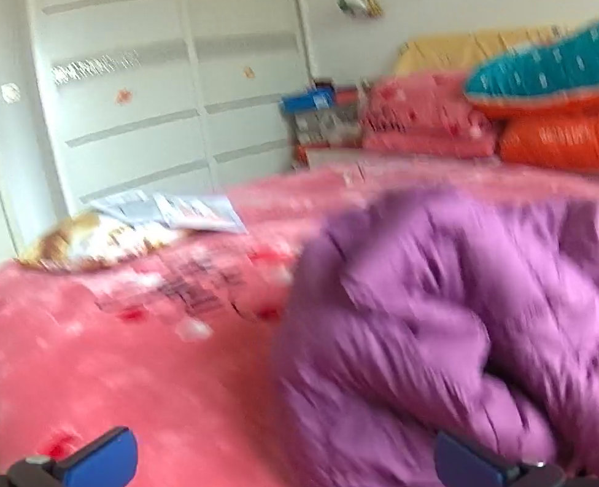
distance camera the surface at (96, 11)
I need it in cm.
around 199.3 cm

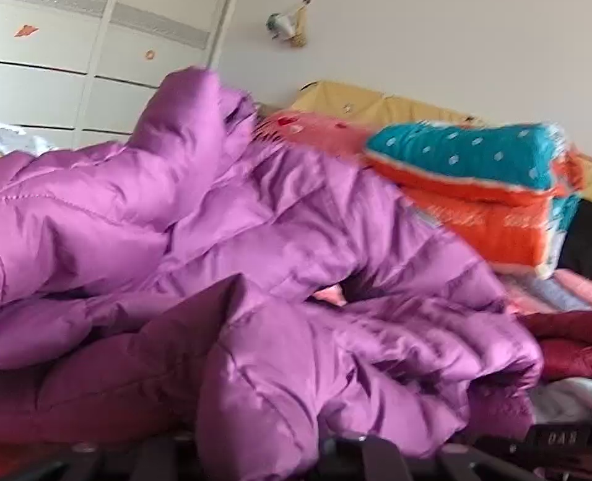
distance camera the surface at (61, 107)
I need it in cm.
around 202.1 cm

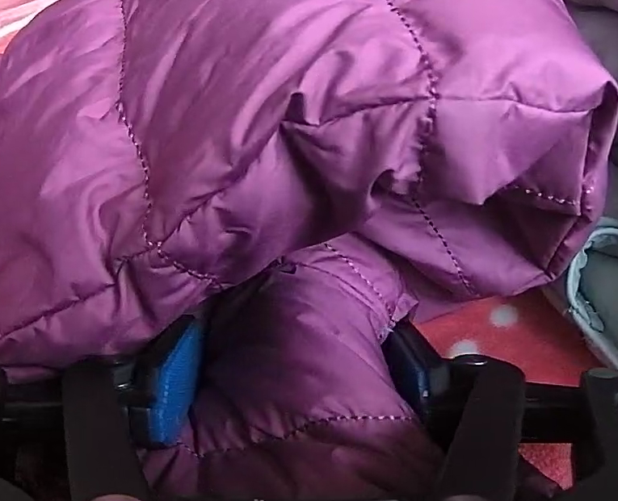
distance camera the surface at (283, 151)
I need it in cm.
around 8.8 cm

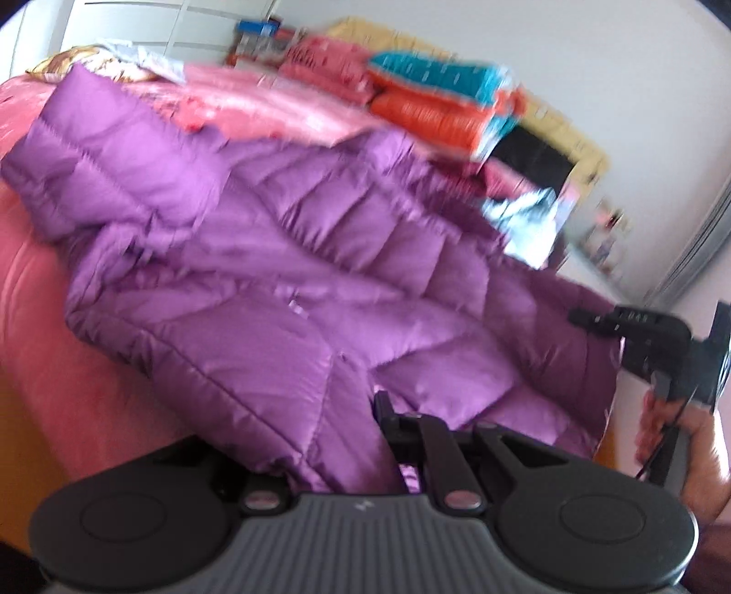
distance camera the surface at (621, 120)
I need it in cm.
around 119.3 cm

